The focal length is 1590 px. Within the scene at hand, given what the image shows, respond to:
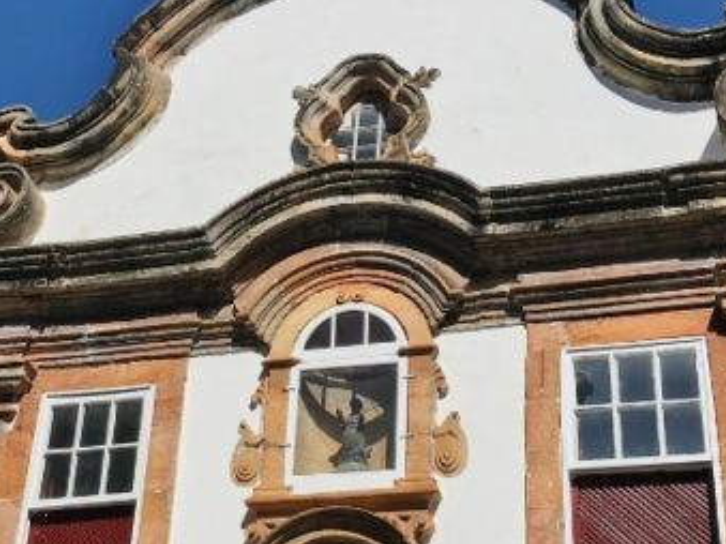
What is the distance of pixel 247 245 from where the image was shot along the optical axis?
994 cm

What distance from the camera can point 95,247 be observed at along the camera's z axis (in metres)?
10.2

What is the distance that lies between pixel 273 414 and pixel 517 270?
5.51 ft

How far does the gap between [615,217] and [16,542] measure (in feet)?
13.2

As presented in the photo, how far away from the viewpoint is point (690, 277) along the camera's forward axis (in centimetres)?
926

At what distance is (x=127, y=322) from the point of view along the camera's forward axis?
1006cm

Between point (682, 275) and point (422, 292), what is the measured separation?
59.0 inches

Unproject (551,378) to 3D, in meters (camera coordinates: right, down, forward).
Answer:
(1.06, 0.61, 9.14)

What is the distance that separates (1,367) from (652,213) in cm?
413

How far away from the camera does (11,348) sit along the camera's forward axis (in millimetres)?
10074

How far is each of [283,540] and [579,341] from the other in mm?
2059

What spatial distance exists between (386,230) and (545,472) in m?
1.93

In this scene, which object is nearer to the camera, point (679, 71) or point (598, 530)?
point (598, 530)

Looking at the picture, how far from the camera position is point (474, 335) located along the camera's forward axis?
9.46m

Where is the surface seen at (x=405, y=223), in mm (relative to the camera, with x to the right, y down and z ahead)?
(256, -293, 9828)

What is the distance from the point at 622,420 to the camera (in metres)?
8.96

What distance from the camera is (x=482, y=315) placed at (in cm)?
948

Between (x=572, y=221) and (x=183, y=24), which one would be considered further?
(x=183, y=24)

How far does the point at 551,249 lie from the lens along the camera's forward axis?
9522mm

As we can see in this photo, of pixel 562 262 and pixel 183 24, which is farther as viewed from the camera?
pixel 183 24

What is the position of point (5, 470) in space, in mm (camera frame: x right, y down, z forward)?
(-2210, 1224, 9631)
